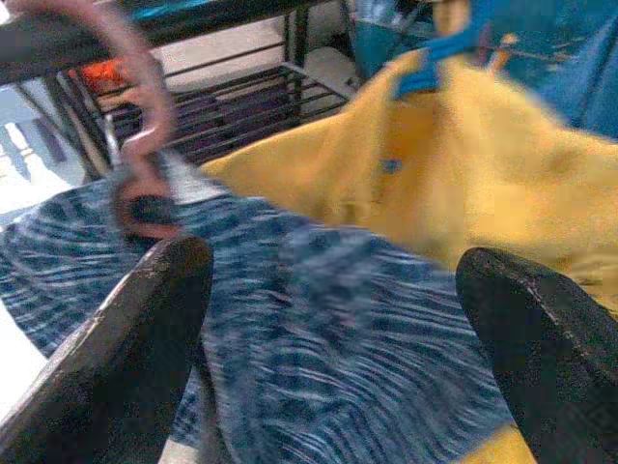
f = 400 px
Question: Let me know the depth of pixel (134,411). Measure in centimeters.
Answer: 6.3

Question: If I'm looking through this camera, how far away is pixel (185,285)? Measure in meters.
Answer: 0.082

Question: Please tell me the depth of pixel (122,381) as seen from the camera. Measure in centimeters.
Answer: 6.0

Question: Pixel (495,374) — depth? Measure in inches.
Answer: 3.4

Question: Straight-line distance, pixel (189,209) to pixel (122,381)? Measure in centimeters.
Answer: 12.6

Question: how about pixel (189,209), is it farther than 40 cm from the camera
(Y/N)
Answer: N

